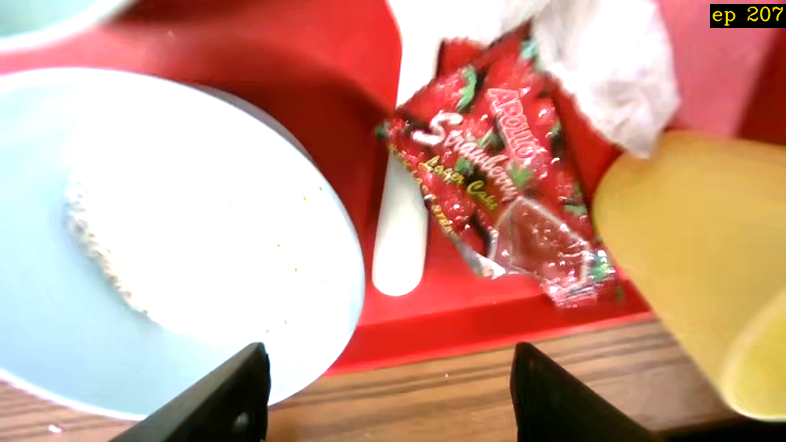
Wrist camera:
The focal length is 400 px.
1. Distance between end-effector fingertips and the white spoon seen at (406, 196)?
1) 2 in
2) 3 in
2)
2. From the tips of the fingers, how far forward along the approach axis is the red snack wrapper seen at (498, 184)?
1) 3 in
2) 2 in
1)
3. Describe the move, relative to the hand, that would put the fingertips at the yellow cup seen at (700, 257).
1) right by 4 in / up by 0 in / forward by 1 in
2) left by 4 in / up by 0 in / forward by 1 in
1)
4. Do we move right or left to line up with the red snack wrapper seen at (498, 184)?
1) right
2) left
1)
